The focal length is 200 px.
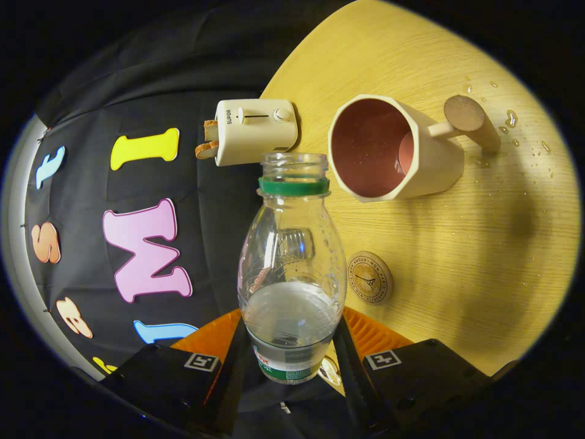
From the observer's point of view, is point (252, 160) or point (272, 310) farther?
point (252, 160)

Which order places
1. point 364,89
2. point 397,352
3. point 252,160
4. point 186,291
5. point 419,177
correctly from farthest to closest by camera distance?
point 186,291, point 252,160, point 364,89, point 419,177, point 397,352

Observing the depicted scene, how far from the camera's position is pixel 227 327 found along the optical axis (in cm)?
10.4

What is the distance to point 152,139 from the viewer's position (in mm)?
582

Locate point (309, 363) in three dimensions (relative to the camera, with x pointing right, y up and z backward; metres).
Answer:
(0.012, -0.112, -0.102)

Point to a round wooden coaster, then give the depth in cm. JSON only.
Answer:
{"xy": [369, 277], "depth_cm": 27.2}

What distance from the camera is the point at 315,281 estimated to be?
8.9 centimetres

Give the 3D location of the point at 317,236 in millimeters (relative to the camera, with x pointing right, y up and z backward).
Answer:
(12, -9, -90)

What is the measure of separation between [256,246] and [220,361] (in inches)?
2.69

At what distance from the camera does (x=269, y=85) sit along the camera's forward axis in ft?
1.628

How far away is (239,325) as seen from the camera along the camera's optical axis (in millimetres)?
108

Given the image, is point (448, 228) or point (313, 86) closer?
point (448, 228)

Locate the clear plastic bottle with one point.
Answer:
(290,268)

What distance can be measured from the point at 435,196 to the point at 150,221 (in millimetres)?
717

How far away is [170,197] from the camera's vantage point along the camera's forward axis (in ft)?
1.872

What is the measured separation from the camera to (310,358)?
0.326 feet

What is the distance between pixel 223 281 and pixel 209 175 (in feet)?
1.332

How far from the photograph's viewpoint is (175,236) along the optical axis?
55.8cm

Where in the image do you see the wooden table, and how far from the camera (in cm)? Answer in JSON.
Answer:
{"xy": [447, 262], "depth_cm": 15.6}

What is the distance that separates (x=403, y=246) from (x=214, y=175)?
60.8cm

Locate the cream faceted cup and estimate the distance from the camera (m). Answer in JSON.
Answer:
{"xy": [395, 149], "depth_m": 0.178}

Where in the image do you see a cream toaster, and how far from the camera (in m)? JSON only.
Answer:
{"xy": [255, 130], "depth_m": 0.328}
